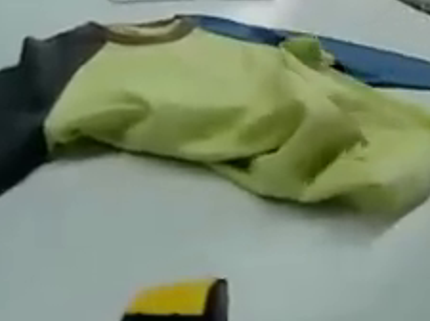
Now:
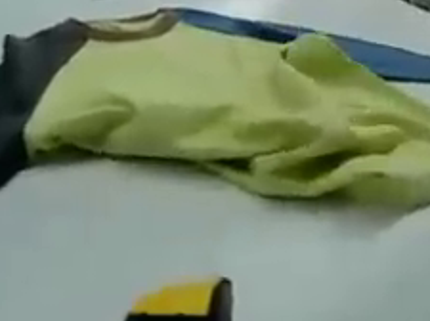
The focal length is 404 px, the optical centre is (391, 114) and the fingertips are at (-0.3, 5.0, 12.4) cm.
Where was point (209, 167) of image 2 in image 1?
[214, 167]
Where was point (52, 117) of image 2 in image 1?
[71, 113]
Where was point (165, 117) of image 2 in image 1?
[179, 117]
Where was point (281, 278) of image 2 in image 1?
[278, 281]
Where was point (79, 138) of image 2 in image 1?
[97, 132]
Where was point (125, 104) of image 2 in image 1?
[140, 102]
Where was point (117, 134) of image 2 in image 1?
[133, 131]
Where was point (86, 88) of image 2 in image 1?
[104, 87]
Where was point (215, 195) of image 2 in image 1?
[220, 194]
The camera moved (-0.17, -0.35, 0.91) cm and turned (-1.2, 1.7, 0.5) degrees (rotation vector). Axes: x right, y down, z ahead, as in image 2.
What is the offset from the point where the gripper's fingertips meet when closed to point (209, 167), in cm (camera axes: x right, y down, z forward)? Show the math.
In image 1: (214, 167)
Lens distortion: too large to triangulate
Depth ≈ 23.5 cm
Right of the camera ≈ -11.5 cm
Down from the camera ≈ 3.4 cm
Offset = (right, down, depth) - fingertips = (-11.5, 3.4, 23.5) - (-0.3, 5.0, 12.4) = (-11.2, -1.6, 11.1) cm
Between the fingers? no
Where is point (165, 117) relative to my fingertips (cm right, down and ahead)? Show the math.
In image 1: (179, 117)
Lens distortion: too large to triangulate
Depth ≈ 22.1 cm
Right of the camera ≈ -14.0 cm
Down from the camera ≈ 0.2 cm
Offset = (right, down, depth) - fingertips = (-14.0, 0.2, 22.1) - (-0.3, 5.0, 12.4) = (-13.7, -4.8, 9.7) cm
Between the fingers? no
